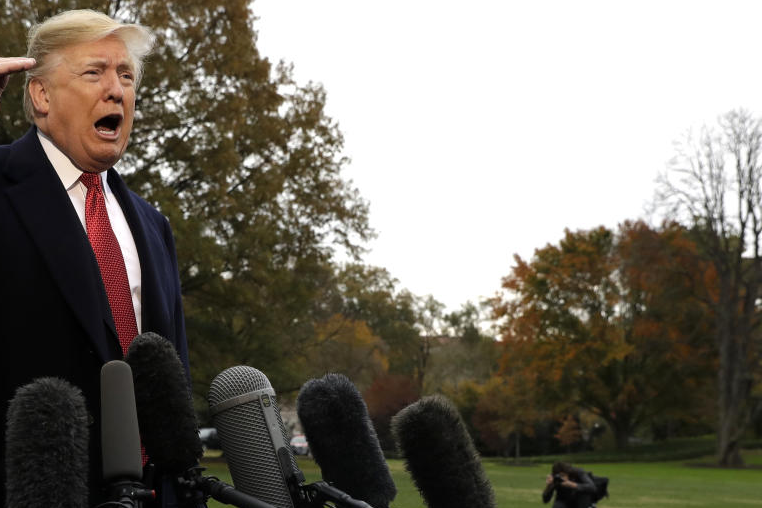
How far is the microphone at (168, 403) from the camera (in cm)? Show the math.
Opposite edges: (149, 332), (179, 475)
Actual size across the line of sight ≈ 32.9 cm
Size in the image = √((179 − 149)² + (475 − 332)²) = 146 px
Focal length ≈ 920 px
Depth = focal length × actual size / size in the image = 920 × 32.9 / 146 = 207.3 cm
